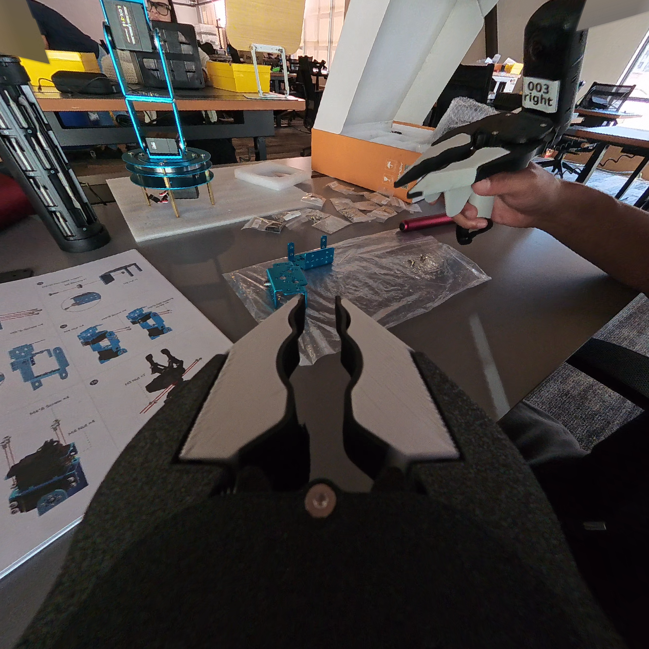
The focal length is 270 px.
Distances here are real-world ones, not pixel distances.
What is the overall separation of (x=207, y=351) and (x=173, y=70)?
63.21 inches

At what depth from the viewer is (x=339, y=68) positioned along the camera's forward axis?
1.686 feet

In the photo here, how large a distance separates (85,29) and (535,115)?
20.617 feet

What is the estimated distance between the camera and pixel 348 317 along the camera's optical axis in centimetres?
11.8

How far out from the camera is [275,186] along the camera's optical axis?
1.744 ft

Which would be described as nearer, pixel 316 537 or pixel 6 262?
pixel 316 537

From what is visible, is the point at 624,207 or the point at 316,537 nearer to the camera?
the point at 316,537

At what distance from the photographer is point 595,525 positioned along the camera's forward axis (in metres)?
0.19

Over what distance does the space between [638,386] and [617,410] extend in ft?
3.76

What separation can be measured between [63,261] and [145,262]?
0.307 feet

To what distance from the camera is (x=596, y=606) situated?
0.140ft

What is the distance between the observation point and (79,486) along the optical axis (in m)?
0.16

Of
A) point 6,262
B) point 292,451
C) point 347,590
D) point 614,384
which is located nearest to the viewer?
point 347,590

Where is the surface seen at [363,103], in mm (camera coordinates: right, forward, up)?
(93, 656, 533)

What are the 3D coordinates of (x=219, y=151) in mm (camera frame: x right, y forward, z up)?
(-617, 1595, 1011)

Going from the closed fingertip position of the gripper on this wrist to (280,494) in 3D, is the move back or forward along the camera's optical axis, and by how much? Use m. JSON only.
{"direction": "back", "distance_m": 0.100}

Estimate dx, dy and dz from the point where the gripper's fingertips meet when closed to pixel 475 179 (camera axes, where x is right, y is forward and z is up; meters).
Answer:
(0.149, 0.116, 0.128)

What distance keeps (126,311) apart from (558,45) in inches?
17.89

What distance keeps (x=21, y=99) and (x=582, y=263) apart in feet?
2.30

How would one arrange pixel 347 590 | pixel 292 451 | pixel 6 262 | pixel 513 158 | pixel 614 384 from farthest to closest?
pixel 614 384, pixel 6 262, pixel 513 158, pixel 292 451, pixel 347 590

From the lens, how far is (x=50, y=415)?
0.625 ft

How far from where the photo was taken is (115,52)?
32.1cm

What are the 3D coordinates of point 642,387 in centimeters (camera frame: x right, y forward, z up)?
(40.5, 34.8, -8.0)

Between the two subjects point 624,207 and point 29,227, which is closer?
point 624,207

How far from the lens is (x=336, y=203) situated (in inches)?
20.19

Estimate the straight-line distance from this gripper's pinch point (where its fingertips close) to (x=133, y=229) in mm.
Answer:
378

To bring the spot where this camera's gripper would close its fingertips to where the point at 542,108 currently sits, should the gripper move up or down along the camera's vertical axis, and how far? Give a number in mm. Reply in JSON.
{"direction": "up", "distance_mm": 204}
